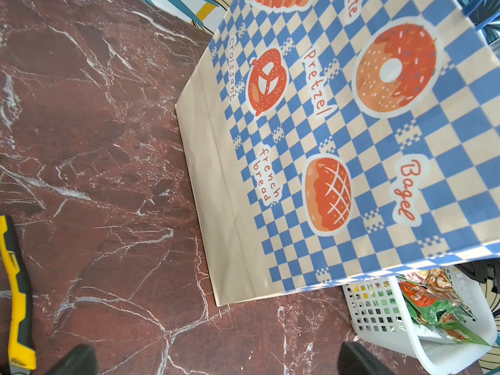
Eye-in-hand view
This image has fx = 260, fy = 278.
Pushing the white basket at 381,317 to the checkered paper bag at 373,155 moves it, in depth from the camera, closer
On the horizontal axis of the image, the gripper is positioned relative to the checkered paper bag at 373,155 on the left.
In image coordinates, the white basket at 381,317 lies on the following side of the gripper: right.
